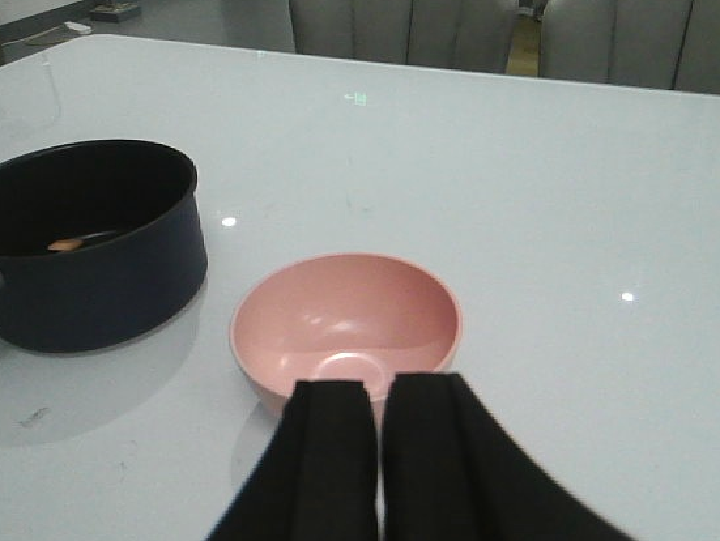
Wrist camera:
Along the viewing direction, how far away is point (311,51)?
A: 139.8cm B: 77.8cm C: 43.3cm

A

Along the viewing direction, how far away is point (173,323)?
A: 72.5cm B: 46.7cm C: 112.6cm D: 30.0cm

B

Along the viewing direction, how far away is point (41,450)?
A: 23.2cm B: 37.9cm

B

